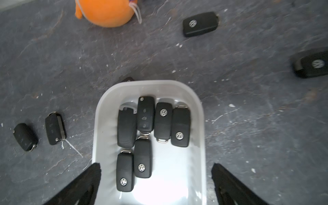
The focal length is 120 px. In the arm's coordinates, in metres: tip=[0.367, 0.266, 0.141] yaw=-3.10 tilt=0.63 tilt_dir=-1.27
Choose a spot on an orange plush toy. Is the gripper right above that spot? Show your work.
Orange plush toy: pixel (106, 12)
Where the gripper would land: (170, 142)
Offset right in the picture: about -0.104 m
Offset up in the picture: about 0.211 m
Picture right, in the arm's axes = (cos(yaw), sin(yaw)) = (cos(-3.10), sin(-3.10)) = (-0.999, -0.042)
Picture up, in the arm's axes = (-sin(yaw), cos(yaw)) = (0.042, -0.999)
Move = offset right * picture right + offset up * picture up = -0.104 * (-0.999, -0.042) + 0.211 * (0.042, -0.999) = (0.113, -0.206) m
Target = tip + move = (0.367, 0.266) + (0.113, -0.206) = (0.480, 0.060) m
Distance to move = sqrt(0.113^2 + (-0.206)^2) = 0.235 m
Lined up (within 0.02 m)? 0.235 >= 0.02, so no
